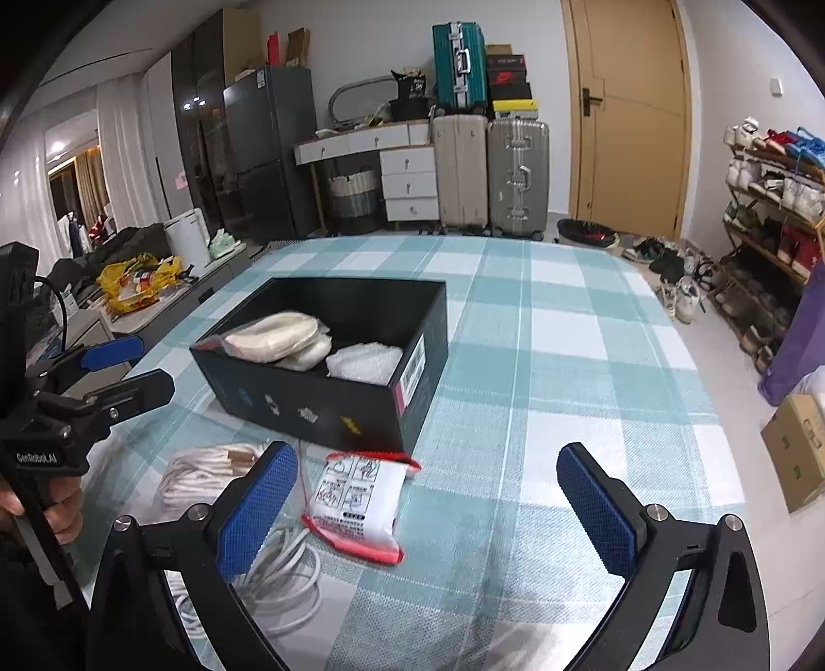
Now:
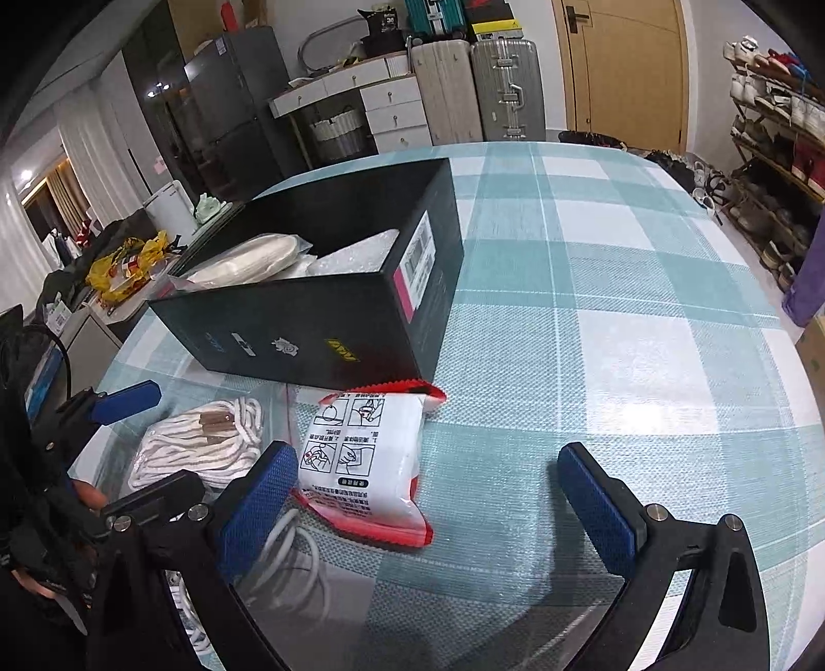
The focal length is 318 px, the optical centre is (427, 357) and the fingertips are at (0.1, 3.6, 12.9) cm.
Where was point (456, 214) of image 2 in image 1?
[445, 326]
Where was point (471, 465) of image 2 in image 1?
[433, 515]
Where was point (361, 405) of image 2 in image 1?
[362, 465]
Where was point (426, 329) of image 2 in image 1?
[411, 418]
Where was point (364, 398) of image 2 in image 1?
[365, 461]
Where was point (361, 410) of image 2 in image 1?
[363, 469]
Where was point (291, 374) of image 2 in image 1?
[304, 433]
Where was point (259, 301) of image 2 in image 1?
[292, 380]
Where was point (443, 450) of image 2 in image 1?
[414, 503]
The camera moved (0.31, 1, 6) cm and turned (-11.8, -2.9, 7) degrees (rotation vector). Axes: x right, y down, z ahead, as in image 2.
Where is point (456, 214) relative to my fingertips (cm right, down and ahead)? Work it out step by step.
In image 1: (445, 326)
Lens distortion: too large to triangulate
Depth by eye ~ 18.4 cm
Right of the camera ~ 1.8 cm
Down from the camera ~ -8.9 cm
Offset = (right, down, depth) - fingertips = (1.8, -8.9, 18.4) - (0.1, 3.6, 12.9) = (1.7, -12.5, 5.5) cm
Between the fingers? no
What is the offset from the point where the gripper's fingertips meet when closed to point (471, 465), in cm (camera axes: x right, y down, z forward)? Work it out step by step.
In image 1: (433, 515)
Lens distortion: too large to triangulate
Depth by eye ~ 12.6 cm
Right of the camera ~ 1.8 cm
Down from the camera ~ 4.5 cm
Offset = (right, down, depth) - fingertips = (1.8, 4.5, 12.6) - (0.1, 3.6, 12.9) = (1.7, 0.9, -0.3) cm
Between the fingers? yes
